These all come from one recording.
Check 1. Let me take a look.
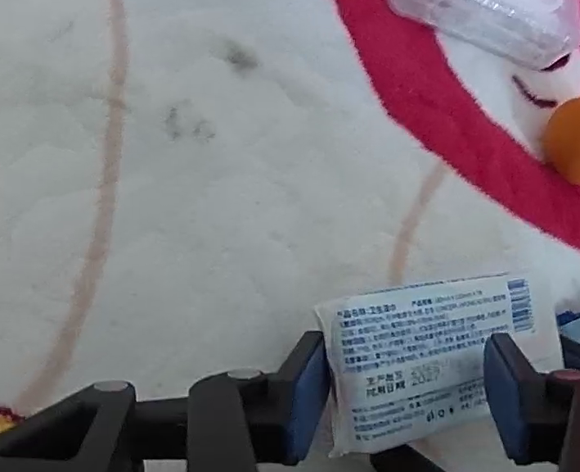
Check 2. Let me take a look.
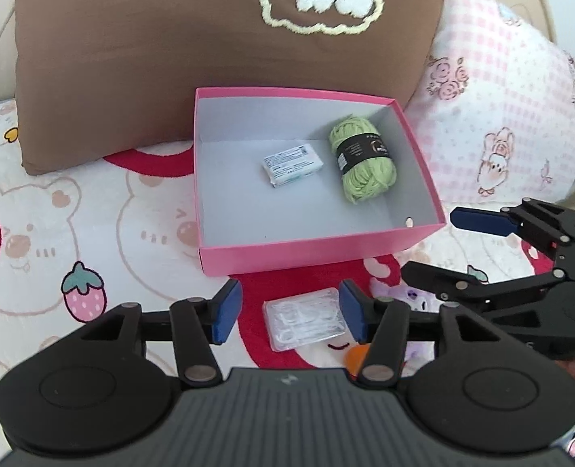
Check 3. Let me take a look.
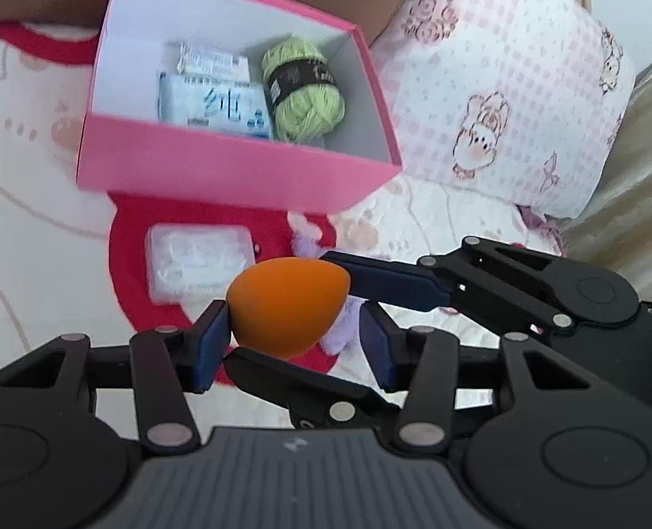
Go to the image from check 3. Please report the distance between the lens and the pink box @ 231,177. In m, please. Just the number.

0.356

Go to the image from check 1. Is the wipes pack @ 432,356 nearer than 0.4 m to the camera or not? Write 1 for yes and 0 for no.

1

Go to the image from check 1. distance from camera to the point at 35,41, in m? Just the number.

0.170

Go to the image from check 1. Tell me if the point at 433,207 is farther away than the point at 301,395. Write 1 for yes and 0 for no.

1

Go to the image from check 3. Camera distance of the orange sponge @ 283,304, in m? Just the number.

0.151

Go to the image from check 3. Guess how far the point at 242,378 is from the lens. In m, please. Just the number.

0.132

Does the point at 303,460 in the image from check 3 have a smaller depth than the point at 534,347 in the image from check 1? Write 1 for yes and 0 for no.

1

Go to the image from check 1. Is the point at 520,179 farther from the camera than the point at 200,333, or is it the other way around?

point at 520,179

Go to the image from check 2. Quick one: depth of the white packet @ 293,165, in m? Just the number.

0.414

